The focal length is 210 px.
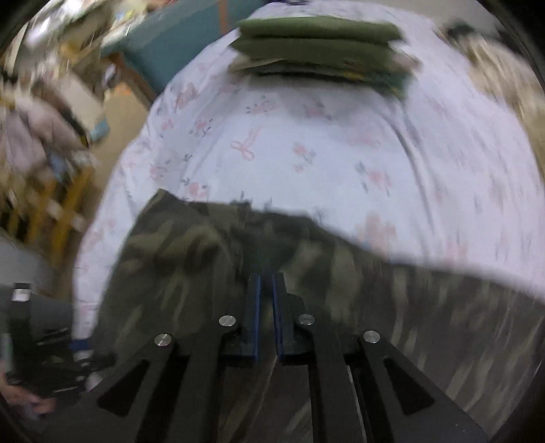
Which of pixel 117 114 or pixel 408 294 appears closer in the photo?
pixel 408 294

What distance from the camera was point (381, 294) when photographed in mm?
165

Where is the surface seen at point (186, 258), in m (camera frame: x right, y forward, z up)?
(-0.073, 0.189, -0.029)

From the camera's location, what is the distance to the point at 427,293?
0.158 m

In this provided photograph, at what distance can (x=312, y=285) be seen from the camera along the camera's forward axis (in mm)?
175

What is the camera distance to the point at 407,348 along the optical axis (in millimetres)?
141

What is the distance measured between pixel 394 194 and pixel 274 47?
272mm

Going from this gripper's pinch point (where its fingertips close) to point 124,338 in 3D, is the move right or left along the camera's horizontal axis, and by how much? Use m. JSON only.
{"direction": "left", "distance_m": 0.151}

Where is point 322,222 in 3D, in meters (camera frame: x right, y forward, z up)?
(0.064, 0.226, 0.005)

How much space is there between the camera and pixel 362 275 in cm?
17.2

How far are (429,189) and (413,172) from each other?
3.1 centimetres

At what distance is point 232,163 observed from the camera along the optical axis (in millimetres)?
278

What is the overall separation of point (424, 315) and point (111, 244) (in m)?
0.422

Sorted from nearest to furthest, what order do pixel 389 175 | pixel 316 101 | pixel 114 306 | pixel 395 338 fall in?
pixel 395 338
pixel 114 306
pixel 389 175
pixel 316 101

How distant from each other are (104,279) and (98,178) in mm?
1403

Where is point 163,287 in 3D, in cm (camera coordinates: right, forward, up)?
(-9.8, 18.3, -5.9)

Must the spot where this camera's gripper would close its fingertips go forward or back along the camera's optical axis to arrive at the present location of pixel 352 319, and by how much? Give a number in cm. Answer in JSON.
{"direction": "forward", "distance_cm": 3.1}

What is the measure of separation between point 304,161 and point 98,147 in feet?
6.597

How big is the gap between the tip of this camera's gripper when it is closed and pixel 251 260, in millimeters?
62

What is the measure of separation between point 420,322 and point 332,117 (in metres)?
0.288

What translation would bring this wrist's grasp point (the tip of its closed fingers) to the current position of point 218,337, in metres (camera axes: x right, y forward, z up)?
(-0.017, -0.062, -0.003)

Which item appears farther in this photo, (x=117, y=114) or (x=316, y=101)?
(x=117, y=114)

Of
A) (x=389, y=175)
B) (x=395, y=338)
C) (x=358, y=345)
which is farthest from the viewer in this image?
(x=389, y=175)

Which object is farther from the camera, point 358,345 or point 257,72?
point 257,72

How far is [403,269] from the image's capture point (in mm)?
176

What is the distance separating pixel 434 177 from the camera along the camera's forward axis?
0.200 meters

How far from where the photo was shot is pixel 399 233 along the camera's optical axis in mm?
199
